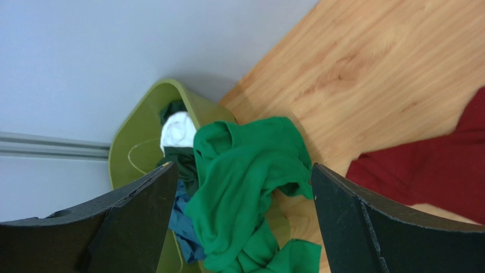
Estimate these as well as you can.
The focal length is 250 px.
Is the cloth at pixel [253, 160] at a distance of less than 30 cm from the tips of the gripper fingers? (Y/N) Y
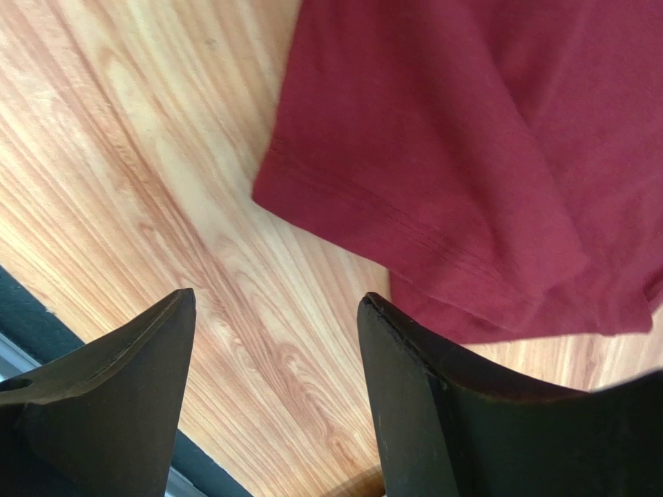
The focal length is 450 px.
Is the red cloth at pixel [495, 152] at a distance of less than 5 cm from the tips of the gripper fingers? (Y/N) N
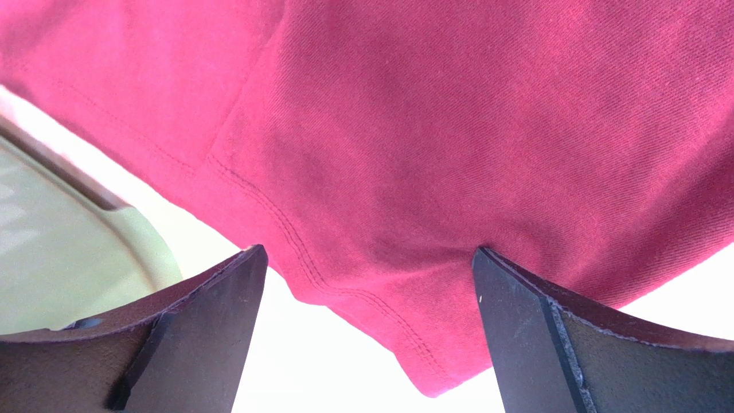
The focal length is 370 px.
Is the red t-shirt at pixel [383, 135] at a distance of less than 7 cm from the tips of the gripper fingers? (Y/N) Y
